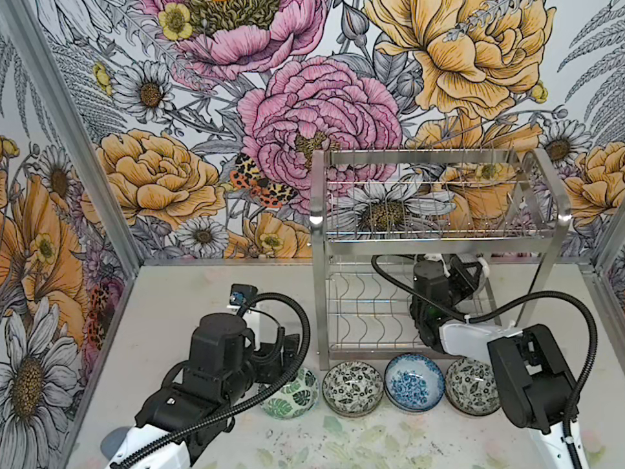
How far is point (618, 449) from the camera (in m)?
0.932
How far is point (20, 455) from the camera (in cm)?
83.8
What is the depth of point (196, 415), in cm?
54.5
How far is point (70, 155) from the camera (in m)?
0.983
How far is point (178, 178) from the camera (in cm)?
107.5
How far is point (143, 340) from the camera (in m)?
1.068
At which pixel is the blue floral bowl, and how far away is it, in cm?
(415, 383), 97.5 cm
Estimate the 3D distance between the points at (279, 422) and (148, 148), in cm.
62.2
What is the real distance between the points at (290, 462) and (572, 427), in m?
0.489
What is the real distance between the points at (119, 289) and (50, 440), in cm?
40.9
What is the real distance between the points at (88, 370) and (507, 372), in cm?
87.0
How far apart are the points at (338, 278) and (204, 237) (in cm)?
35.1
